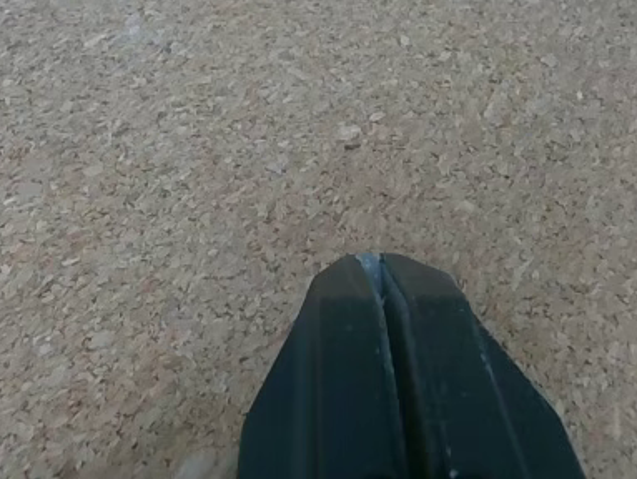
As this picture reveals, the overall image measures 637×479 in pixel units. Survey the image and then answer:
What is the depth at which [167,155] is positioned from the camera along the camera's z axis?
12.1 cm

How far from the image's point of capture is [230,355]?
3.87 inches

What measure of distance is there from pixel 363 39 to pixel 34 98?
70mm

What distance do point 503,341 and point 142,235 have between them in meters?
0.061

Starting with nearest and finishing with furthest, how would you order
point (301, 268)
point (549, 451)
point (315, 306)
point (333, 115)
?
point (549, 451) < point (315, 306) < point (301, 268) < point (333, 115)

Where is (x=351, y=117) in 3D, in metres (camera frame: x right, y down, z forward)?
(0.007, -0.024, 0.127)

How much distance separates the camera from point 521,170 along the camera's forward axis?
0.393 ft

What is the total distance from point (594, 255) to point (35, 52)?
11.9 centimetres

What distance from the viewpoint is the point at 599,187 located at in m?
0.117

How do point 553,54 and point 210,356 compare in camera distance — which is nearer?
point 210,356

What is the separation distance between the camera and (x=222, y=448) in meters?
0.090

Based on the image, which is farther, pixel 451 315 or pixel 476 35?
pixel 476 35

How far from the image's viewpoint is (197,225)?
0.112 metres

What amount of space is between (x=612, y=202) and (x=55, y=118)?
10.6 centimetres

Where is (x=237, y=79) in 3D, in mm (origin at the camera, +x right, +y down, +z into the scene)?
(-17, -33, 133)

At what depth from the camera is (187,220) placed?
113mm

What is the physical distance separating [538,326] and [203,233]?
0.056 m

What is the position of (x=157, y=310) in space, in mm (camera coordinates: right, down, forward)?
(-25, 11, 103)

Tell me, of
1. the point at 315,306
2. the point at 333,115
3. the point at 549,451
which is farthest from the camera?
the point at 333,115

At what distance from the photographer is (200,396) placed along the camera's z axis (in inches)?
3.72

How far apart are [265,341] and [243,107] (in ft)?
0.168

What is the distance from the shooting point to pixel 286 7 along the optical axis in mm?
147

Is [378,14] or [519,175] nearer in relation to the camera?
[519,175]
